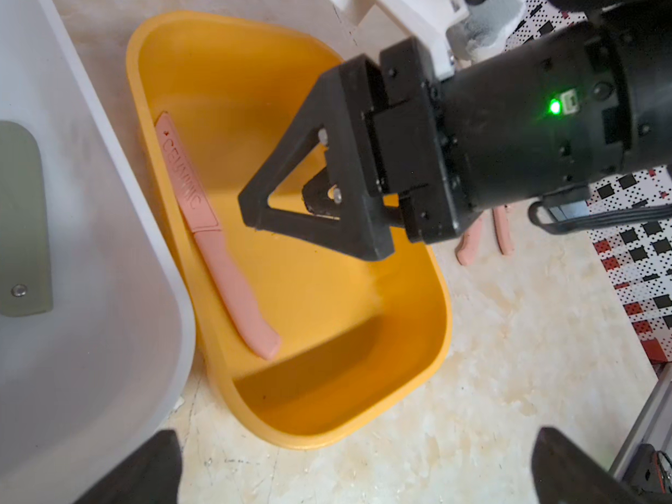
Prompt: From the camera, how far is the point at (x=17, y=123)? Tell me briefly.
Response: Around 210 millimeters.

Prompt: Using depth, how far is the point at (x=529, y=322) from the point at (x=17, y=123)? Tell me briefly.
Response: Somewhere around 462 millimeters.

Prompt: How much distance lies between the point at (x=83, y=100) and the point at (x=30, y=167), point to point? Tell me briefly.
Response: Around 58 millimeters, point to point.

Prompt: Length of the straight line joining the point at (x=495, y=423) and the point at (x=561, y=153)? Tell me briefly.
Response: Approximately 279 millimeters.

